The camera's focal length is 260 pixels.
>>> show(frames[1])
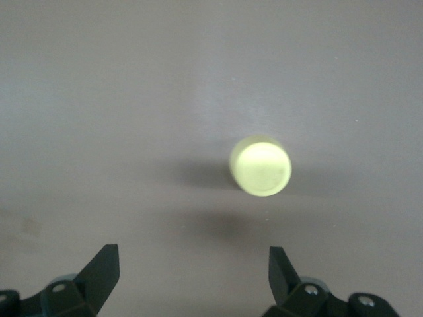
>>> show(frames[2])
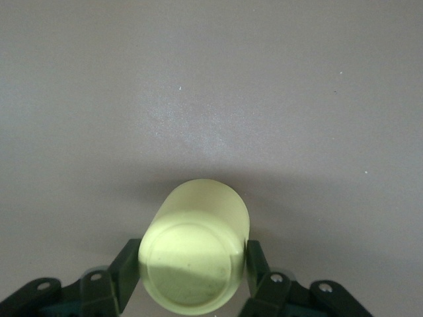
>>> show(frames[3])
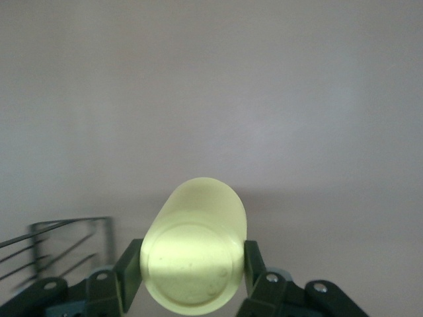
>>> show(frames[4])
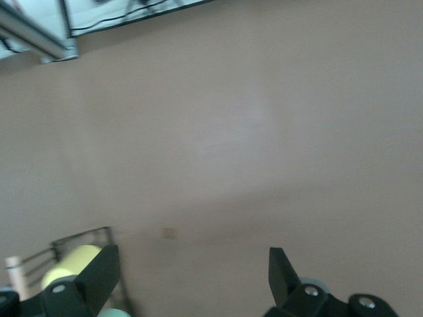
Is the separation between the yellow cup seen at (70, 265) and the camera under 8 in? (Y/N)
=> N
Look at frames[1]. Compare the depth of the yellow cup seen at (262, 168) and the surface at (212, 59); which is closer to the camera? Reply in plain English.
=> The yellow cup seen at (262, 168) sits closer.
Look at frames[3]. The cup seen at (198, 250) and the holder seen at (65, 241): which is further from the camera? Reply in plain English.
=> The holder, it's more distant.
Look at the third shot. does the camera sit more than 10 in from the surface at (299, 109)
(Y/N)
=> Y
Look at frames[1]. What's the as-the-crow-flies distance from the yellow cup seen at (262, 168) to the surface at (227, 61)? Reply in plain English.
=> Just about 6 in.
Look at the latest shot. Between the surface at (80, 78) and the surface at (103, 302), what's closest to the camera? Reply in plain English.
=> Pretty sure it's the surface at (103, 302).
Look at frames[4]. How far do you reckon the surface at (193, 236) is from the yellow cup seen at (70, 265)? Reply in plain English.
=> About 9 in.
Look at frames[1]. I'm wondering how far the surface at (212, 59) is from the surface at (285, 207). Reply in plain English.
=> Looks like 9 in.
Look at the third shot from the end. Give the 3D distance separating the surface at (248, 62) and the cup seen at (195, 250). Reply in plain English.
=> 6 in or so.
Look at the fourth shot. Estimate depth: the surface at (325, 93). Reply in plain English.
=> About 20 in from the camera.
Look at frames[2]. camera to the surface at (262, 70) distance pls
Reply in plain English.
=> Estimated at 8 in.
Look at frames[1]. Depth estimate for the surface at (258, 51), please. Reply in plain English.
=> Approximately 13 in.
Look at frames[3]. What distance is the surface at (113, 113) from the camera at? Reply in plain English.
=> 15 in.
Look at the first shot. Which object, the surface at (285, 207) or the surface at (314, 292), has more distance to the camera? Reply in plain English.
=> The surface at (285, 207) is more distant.
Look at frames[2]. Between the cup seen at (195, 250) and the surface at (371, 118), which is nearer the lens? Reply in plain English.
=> The cup seen at (195, 250) is closer to the camera.
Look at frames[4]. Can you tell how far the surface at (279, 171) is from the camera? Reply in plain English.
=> Around 20 in.
